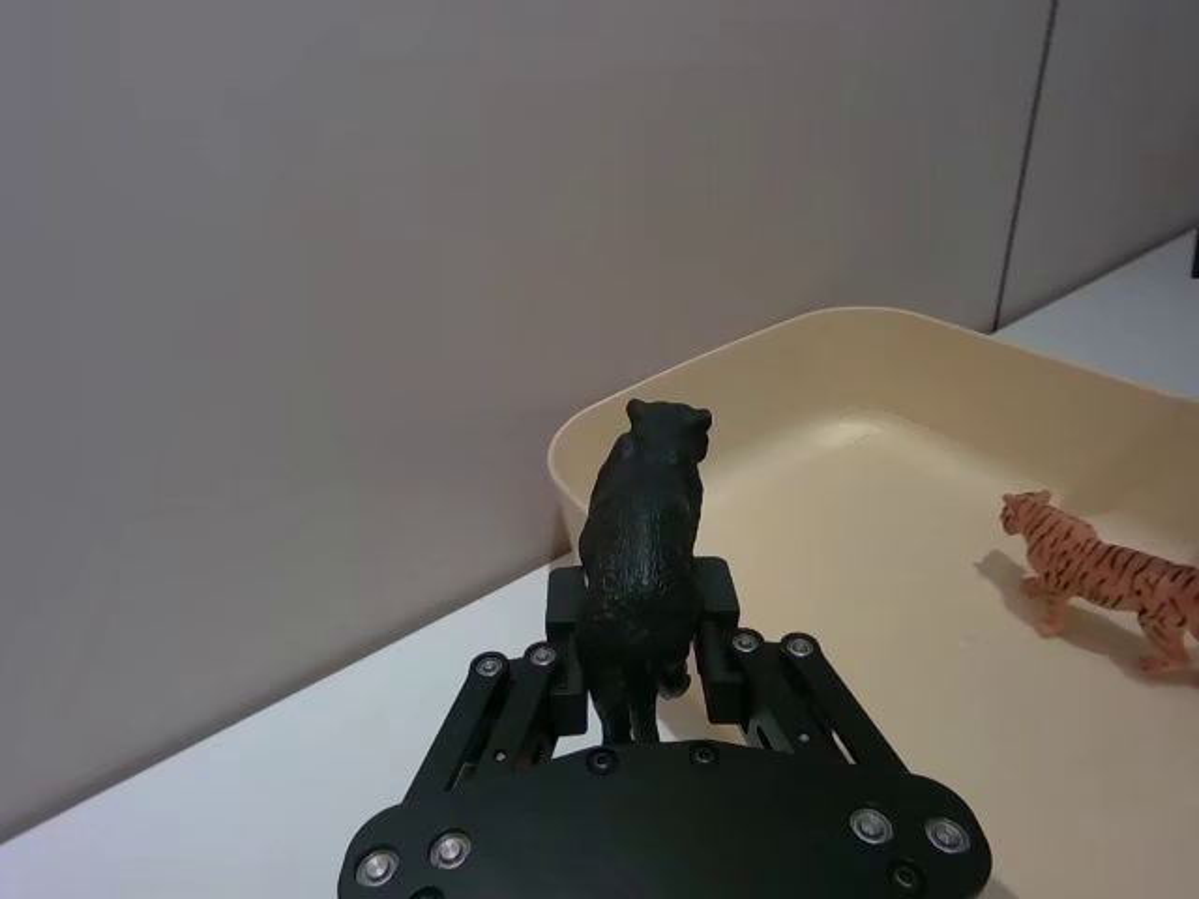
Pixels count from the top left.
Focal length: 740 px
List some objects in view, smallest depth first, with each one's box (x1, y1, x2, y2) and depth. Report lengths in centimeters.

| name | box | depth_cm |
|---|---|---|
| orange tiger figurine | [1000, 491, 1199, 674] | 30.4 |
| beige plastic tray | [549, 309, 1199, 899] | 42.7 |

